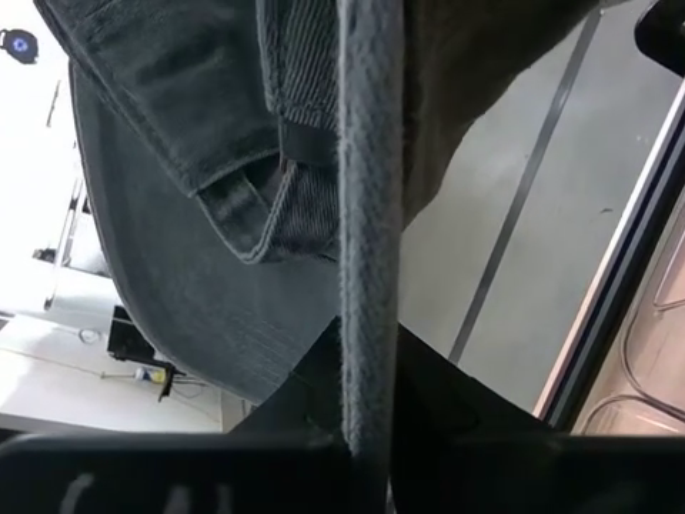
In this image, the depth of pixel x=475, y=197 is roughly 238 cm.
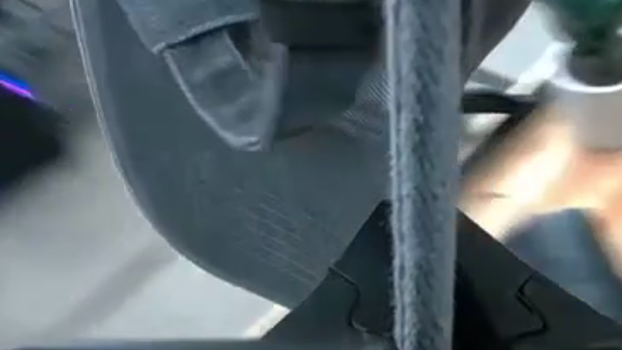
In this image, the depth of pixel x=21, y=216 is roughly 264 cm.
